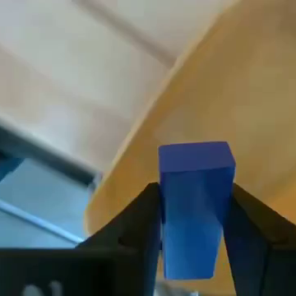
Prompt: Please tell me the depth of the blue block located at (195, 197) as seen from the camera.
A: 17.0 cm B: 2.7 cm C: 4.9 cm D: 9.1 cm
Response: D: 9.1 cm

Prompt: How far is the spot at pixel (224, 52) located from the blue block located at (195, 197)?
A: 24.6 cm B: 14.3 cm C: 42.4 cm D: 8.3 cm
Response: D: 8.3 cm

Prompt: From where the camera stands, is the spot at pixel (250, 235) or the spot at pixel (201, 95) closer?
A: the spot at pixel (250, 235) B: the spot at pixel (201, 95)
Response: A: the spot at pixel (250, 235)

Prompt: what is distance between the spot at pixel (201, 182) and the spot at pixel (192, 49)
A: 7.9 cm B: 14.0 cm
Response: A: 7.9 cm

Prompt: The spot at pixel (224, 52) is how far from the camera?
A: 7.7 cm B: 2.4 cm C: 4.3 cm D: 13.5 cm
Response: D: 13.5 cm

Prompt: distance camera the spot at pixel (192, 155)
A: 19.3 cm B: 4.3 cm C: 9.1 cm
Response: C: 9.1 cm

Prompt: Could you check if the spot at pixel (192, 49) is closer to the camera than 7 cm?
A: No B: Yes
Response: A: No

Prompt: i need the depth for the spot at pixel (208, 273)
A: 18.0 cm B: 11.6 cm
Response: B: 11.6 cm

